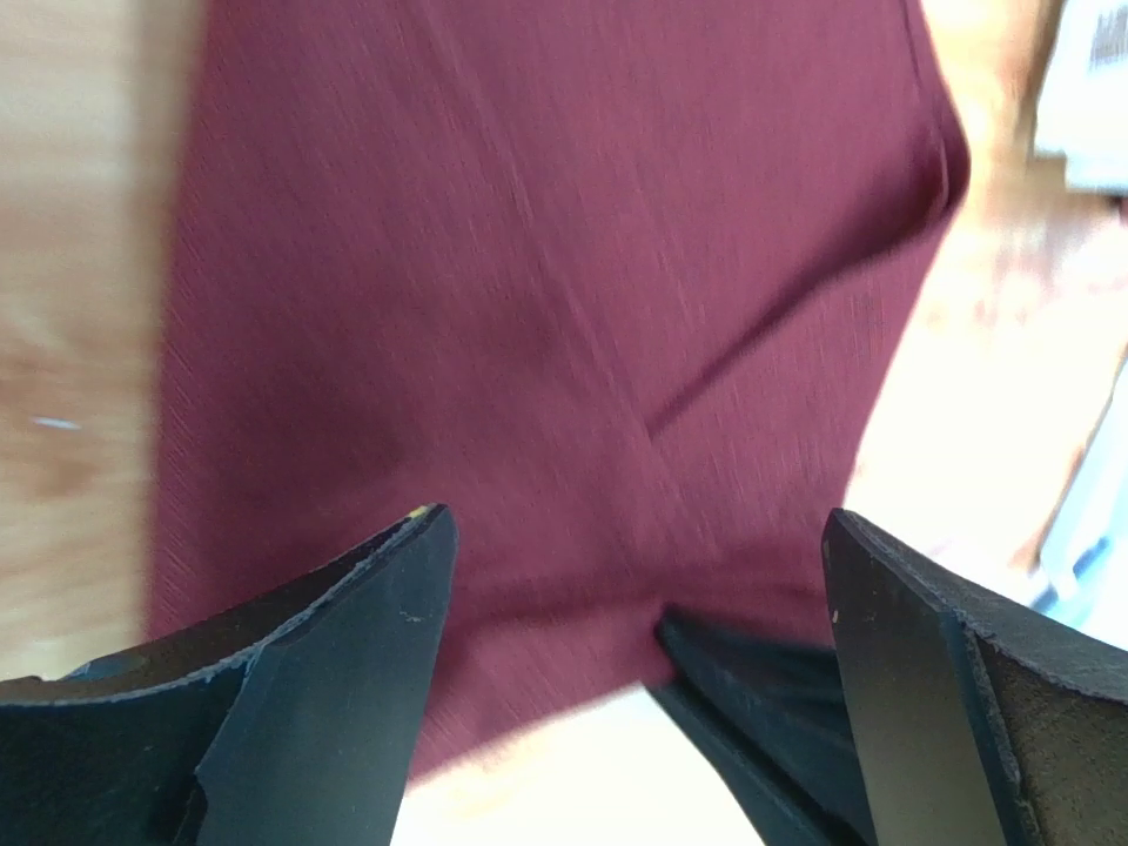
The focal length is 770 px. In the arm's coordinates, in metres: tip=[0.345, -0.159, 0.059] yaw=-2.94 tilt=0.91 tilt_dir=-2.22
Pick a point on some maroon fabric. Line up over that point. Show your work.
Maroon fabric: pixel (564, 221)
Going straight down, the gripper lands at: (492, 459)
Offset right in the picture ≈ 0.022 m
Offset up in the picture ≈ 0.055 m
Picture right, in the arm's axes = (cos(yaw), sin(yaw)) = (cos(-2.94), sin(-2.94)) = (-0.980, -0.200)
Picture up, in the arm's axes = (-sin(yaw), cos(yaw)) = (0.200, -0.980)
Move = offset right * picture right + offset up * picture up = 0.022 * (-0.980, -0.200) + 0.055 * (0.200, -0.980) = (-0.011, -0.058) m
Goal = tip + move = (0.345, -0.159) + (-0.011, -0.058) = (0.334, -0.217) m
Distance to move = sqrt((-0.011)^2 + (-0.058)^2) = 0.059 m
Lined up to begin with (within 0.02 m)? 0.059 >= 0.02, so no
